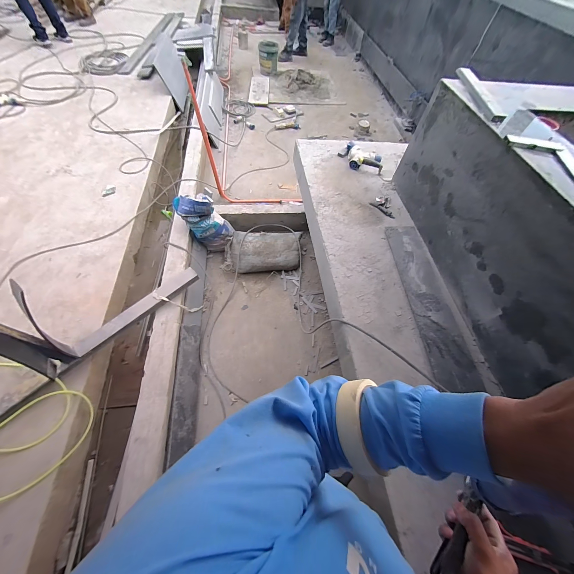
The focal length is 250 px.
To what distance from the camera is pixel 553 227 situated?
0.607 m

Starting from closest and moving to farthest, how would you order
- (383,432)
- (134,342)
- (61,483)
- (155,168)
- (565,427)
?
(565,427) → (383,432) → (61,483) → (134,342) → (155,168)

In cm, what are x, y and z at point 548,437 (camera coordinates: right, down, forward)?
(16.4, 9.4, 15.4)

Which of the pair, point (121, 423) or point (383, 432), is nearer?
point (383, 432)

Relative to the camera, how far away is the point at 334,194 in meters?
1.239

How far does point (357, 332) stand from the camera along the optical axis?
0.824 metres

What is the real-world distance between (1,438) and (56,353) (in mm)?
425

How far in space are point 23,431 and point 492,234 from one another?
203.6cm

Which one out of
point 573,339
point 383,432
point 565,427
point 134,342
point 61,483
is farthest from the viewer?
point 134,342

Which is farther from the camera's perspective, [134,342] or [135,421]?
[134,342]

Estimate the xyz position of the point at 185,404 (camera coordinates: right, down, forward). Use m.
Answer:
(-0.524, 0.607, 1.267)

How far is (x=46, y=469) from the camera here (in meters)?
1.092

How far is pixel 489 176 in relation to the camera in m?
0.774

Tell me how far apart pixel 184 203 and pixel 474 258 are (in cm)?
154.2

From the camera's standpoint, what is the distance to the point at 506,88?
3.112ft

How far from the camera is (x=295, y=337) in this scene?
1.599m

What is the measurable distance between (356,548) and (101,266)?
1.943 metres

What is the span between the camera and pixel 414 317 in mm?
866

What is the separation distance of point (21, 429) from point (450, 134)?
7.182 ft

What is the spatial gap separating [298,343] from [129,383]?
1.006 m

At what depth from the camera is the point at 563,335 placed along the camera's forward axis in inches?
23.42

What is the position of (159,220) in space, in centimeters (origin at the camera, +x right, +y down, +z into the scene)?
(-116.4, -60.6, 224.6)
